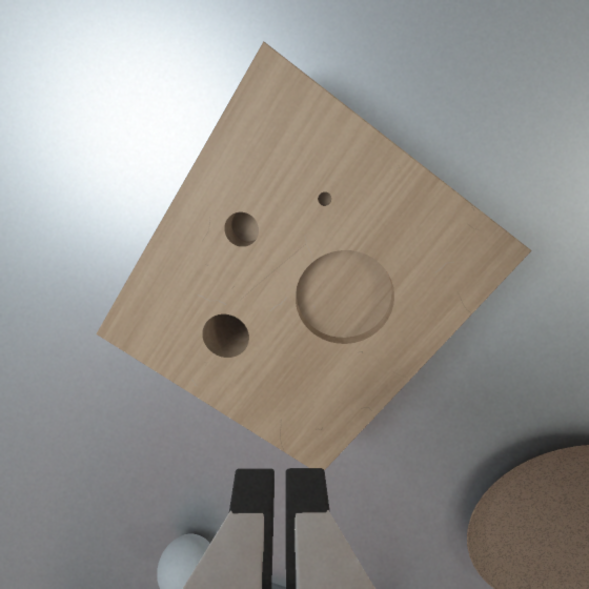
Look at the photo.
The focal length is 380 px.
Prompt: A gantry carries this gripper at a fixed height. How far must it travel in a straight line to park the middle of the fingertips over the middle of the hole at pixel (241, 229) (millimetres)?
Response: 61 millimeters

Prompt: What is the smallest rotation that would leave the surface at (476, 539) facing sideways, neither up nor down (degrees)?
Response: 63°

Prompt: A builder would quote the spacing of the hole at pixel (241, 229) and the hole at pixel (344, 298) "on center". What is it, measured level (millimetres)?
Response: 57 millimeters

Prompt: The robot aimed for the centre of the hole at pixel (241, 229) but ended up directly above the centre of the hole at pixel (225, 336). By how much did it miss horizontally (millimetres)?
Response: 53 millimeters

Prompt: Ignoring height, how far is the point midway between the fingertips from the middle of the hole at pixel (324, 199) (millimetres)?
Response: 69 millimeters

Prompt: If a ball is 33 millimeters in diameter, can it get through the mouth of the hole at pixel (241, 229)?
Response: no

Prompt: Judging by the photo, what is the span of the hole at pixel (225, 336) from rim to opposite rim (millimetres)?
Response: 24 millimeters

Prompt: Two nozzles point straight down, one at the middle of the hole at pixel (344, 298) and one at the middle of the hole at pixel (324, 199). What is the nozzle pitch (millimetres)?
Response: 46 millimeters

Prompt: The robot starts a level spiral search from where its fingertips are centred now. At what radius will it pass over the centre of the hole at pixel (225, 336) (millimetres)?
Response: 36 millimeters

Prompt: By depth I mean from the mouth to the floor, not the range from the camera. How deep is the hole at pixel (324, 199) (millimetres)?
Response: 7 millimeters

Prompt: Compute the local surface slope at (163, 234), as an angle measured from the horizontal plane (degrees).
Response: 0°

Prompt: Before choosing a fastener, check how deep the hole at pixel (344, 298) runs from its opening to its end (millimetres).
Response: 7 millimeters

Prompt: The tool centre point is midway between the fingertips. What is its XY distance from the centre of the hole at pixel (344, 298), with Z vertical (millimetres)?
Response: 31 millimeters

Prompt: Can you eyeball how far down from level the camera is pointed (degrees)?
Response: 72°

